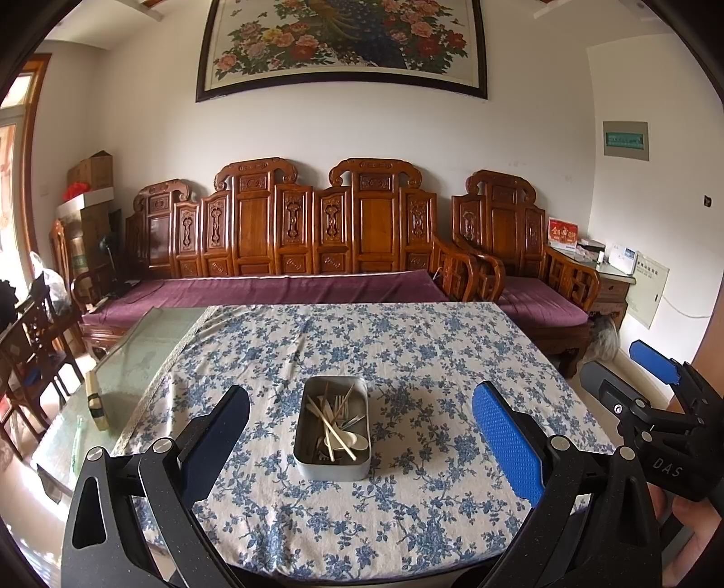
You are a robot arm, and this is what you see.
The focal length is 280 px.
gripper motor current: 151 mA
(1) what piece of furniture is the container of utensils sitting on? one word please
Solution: table
(2) Work out which of the surface at 426,509 and the surface at 349,144 is closer to the camera. Tell me briefly.
Solution: Should be the surface at 426,509.
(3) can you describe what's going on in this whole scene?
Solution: it's a room with carved wooden seats along the wall and a big framed flower picture hanging above them. in front is a table with a floral cloth and an open grey container holding utensils. black gripper arms with blue pads show at the bottom and right side.
(4) What's the z-distance of the blue-flowered tablecloth seen at 407,362 from the camera? Measure in m. Tell me briefly.
Solution: That's 0.68m.
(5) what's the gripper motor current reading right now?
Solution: the gripper motor current is 151 mA.
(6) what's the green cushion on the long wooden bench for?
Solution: it's purple, not green, and it's for sitting on.
